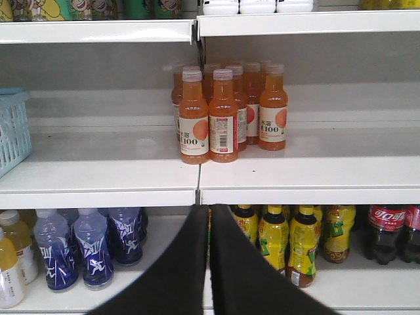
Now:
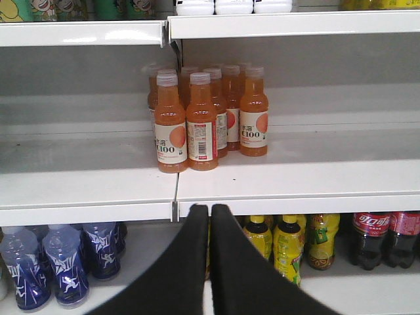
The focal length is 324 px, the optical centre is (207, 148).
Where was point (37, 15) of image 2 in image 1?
[75, 14]
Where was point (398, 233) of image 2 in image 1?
[413, 229]
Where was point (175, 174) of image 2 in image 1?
[197, 165]
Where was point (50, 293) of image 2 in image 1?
[77, 275]
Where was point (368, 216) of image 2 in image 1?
[384, 211]
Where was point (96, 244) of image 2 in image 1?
[121, 230]
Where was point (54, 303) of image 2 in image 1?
[81, 284]
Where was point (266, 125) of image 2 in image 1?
[284, 120]
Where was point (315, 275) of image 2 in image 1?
[330, 268]
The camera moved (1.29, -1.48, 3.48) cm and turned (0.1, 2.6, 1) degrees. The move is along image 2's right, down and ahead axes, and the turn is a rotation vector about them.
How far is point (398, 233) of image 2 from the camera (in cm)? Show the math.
In image 1: (413, 229)
Lens distortion: small
Corrected for the turn = (413, 229) rotated by (-0.1, -2.6, -1) degrees = (394, 224)
Disparity in y = 224 - 233 = -9 px, too small to triangulate
Depth ≈ 77.3 cm
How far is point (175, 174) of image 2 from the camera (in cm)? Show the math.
In image 1: (197, 165)
Lens distortion: small
Corrected for the turn = (197, 165) rotated by (-0.1, -2.6, -1) degrees = (183, 166)
Disparity in x = 183 - 175 = 8 px, too small to triangulate
Depth ≈ 66.6 cm
